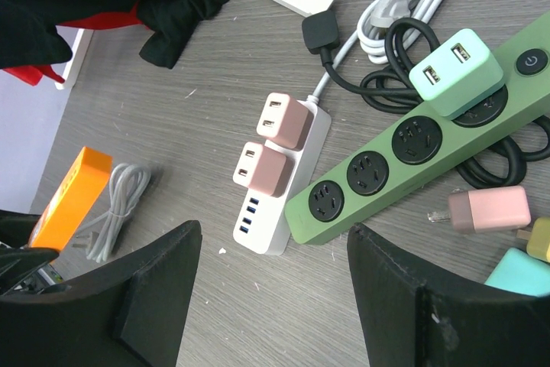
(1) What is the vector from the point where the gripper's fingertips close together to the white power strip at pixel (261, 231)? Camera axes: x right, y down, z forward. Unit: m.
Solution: -0.014, 0.025, 0.179
